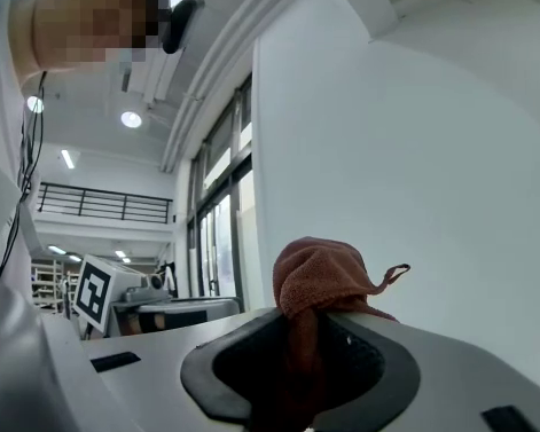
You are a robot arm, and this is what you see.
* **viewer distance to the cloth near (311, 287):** 9.1 centimetres
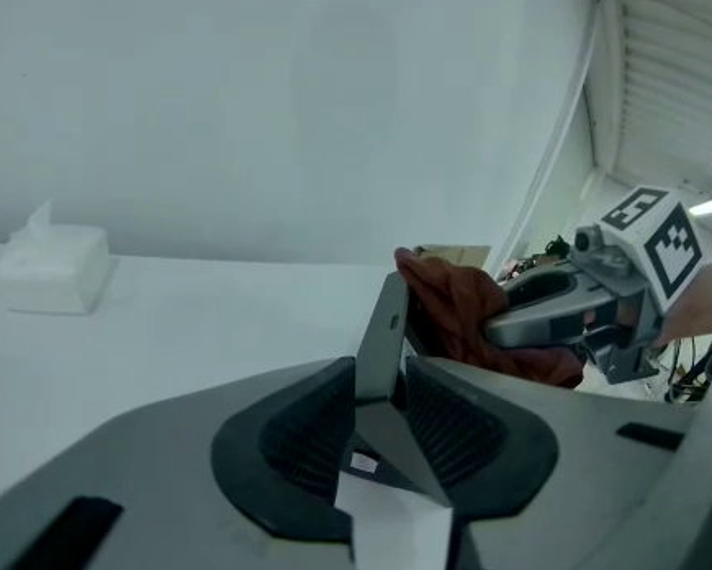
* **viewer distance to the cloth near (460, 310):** 17.5 centimetres
